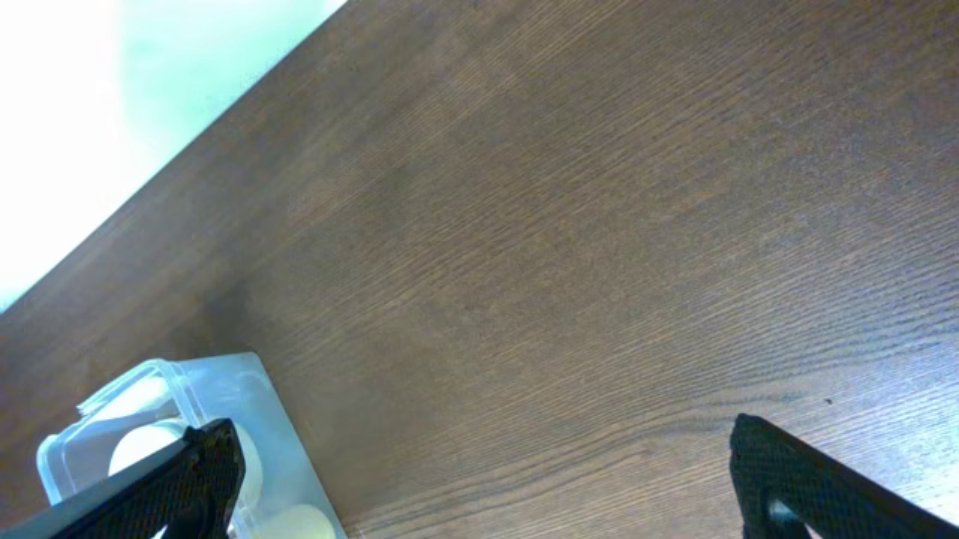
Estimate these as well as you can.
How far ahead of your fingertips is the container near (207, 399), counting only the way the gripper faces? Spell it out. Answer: twenty-two centimetres
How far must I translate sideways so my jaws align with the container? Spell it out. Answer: left twenty-one centimetres
